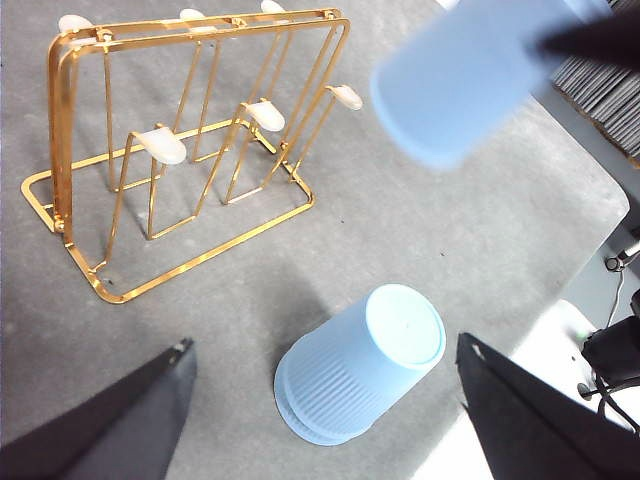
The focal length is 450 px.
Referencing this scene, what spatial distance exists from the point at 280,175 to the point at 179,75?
159mm

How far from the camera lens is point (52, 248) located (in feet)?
1.121

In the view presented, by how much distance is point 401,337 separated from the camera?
259 mm

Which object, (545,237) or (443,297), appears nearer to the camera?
(443,297)

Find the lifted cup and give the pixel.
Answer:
(461, 81)

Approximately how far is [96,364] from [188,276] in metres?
0.095

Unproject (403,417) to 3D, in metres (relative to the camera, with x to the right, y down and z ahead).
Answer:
(0.065, 0.152, 0.391)

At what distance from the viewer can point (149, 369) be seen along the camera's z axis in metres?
0.102

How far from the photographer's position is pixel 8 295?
0.312 m

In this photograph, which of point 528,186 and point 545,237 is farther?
point 528,186

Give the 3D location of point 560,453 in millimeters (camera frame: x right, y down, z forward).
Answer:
(39, 35, 76)

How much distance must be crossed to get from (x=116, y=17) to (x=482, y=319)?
0.528m

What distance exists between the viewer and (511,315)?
0.522 metres

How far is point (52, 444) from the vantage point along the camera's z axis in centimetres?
7.5

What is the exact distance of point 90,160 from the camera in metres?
0.396

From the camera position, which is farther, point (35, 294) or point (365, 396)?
point (35, 294)

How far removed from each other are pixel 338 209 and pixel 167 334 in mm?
227

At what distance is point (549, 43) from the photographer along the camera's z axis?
139 mm

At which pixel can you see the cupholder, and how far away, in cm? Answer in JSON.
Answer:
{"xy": [166, 144], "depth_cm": 25.1}
